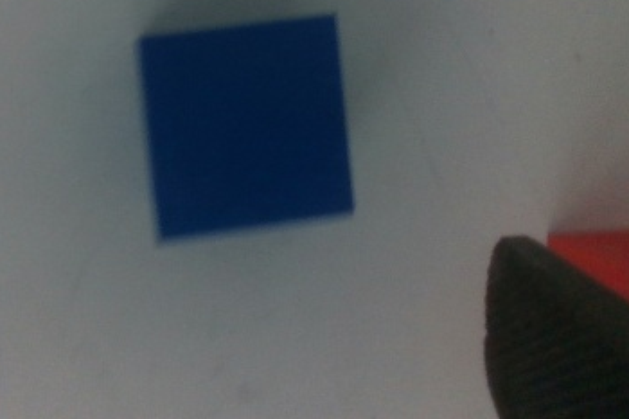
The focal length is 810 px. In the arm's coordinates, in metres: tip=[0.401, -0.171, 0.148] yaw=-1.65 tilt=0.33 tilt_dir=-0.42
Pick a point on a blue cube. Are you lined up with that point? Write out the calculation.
Blue cube: at (243, 124)
Going straight down, the gripper lands at: (197, 193)
Gap right in the image ≈ 0.013 m
Gap up in the image ≈ 0.016 m
Image right, in the arm's axes = (cos(yaw), sin(yaw)) = (cos(-1.65), sin(-1.65)) = (-0.079, -0.997)
Image up, in the arm's axes = (-sin(yaw), cos(yaw)) = (0.997, -0.079)
Move = gap right × image right + gap up × image up = 0.013 × (-0.079, -0.997) + 0.016 × (0.997, -0.079) = (0.015, -0.014) m
Target = tip + move = (0.401, -0.171) + (0.015, -0.014) = (0.416, -0.185) m
Length of the move = √(0.015² + (-0.014)²) = 0.021 m
Lined up (within 0.02 m)? 0.021 ≥ 0.02, so no
